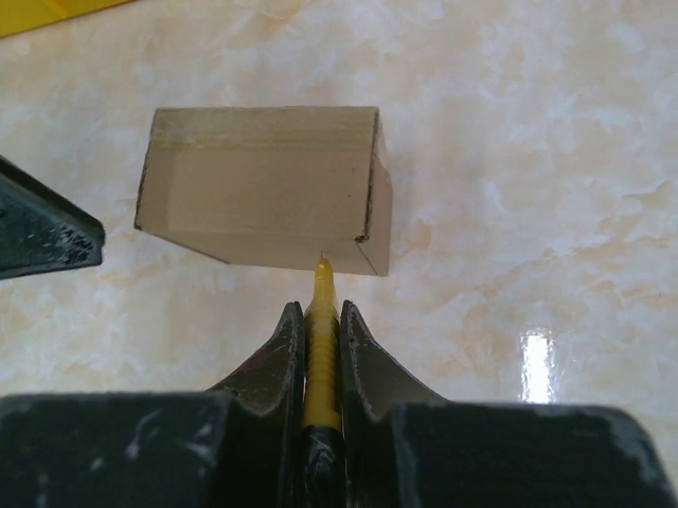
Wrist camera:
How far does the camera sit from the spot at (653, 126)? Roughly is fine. 25 cm
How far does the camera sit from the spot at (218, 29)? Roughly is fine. 33 cm
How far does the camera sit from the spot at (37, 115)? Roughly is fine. 35 cm
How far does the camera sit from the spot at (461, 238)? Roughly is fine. 26 cm
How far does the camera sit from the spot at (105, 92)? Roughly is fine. 34 cm
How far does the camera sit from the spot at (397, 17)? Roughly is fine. 30 cm
